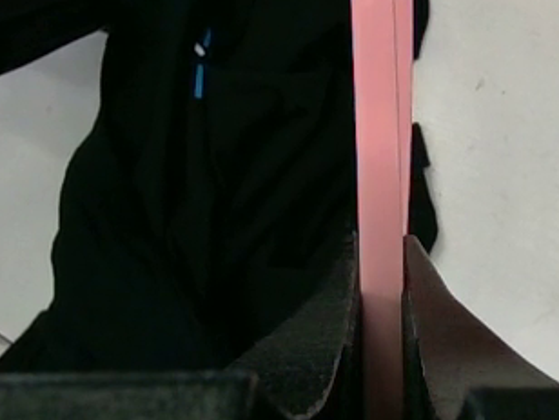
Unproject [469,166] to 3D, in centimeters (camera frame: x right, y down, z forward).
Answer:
(10.8, -2.4, 39.7)

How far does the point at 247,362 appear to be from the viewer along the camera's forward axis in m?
0.09

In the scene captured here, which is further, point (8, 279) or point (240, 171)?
point (8, 279)

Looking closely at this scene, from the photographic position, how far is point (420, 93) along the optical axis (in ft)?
1.36

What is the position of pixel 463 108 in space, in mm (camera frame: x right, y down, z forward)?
(107, -59, 403)

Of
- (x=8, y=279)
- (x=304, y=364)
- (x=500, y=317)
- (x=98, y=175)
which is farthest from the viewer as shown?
(x=8, y=279)

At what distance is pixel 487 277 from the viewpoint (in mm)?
385

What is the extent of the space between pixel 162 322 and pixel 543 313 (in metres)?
0.20

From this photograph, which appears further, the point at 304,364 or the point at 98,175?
the point at 98,175

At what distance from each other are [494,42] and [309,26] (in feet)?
0.36

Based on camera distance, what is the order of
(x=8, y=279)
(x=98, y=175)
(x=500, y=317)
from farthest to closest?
(x=8, y=279) → (x=98, y=175) → (x=500, y=317)

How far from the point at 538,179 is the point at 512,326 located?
0.266 feet

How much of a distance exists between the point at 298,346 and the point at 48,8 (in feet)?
1.23

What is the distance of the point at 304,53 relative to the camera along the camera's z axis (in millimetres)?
380

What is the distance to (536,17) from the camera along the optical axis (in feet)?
1.28

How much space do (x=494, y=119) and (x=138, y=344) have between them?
22.5 cm

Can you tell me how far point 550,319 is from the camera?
0.37 m

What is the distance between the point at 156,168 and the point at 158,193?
14 mm

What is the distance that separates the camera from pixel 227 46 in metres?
0.40

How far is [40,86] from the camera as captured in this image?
535mm

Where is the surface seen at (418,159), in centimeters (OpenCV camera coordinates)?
(8.0, -2.9, 40.3)

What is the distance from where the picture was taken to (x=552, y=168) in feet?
1.24

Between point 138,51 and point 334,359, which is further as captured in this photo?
point 138,51
